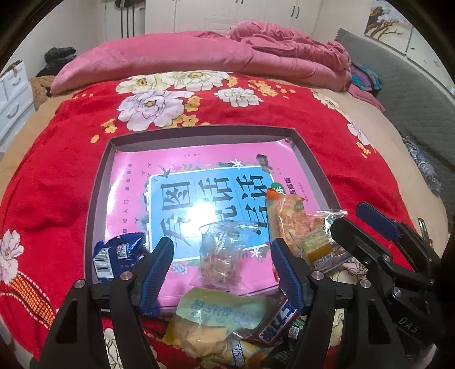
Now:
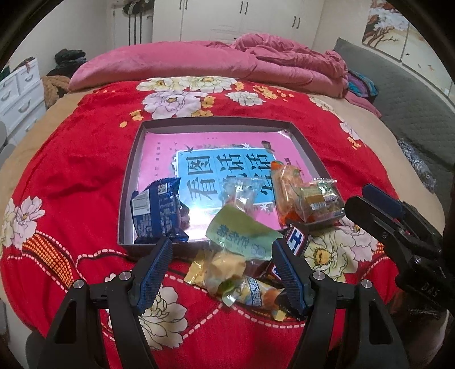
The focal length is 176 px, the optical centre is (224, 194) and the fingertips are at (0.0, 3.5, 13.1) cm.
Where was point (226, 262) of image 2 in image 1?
[201, 341]
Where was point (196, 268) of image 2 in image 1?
[173, 332]
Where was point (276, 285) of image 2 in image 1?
[264, 345]
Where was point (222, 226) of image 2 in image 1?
[197, 301]
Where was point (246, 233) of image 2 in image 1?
[227, 304]
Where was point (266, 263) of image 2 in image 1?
[252, 330]
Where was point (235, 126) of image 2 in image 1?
[223, 136]
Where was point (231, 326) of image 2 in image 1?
out of view
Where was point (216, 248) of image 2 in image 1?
[189, 325]
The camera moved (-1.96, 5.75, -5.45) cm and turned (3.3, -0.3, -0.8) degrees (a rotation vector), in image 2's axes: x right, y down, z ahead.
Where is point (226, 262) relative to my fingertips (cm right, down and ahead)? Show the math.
In image 1: (201, 341)
Lens distortion: too large to triangulate
Depth ~ 14.5 cm
Right of the camera ~ 0.2 cm
Down from the camera ~ 5.9 cm
From the fingertips = (right, down, depth) - fingertips = (0.2, 5.9, 14.5) - (0.0, 3.5, 13.1) = (0.2, 2.4, 1.4) cm
Is that point where the fingertips would close? no
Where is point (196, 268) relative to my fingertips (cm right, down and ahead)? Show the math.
In image 1: (173, 332)
Lens distortion: too large to triangulate
Depth ~ 17.2 cm
Right of the camera ~ -2.9 cm
Down from the camera ~ 7.8 cm
From the fingertips = (right, down, depth) - fingertips = (-2.9, 7.8, 17.2) - (0.0, 3.5, 13.1) = (-2.9, 4.3, 4.1) cm
Is that point where the fingertips would close? no
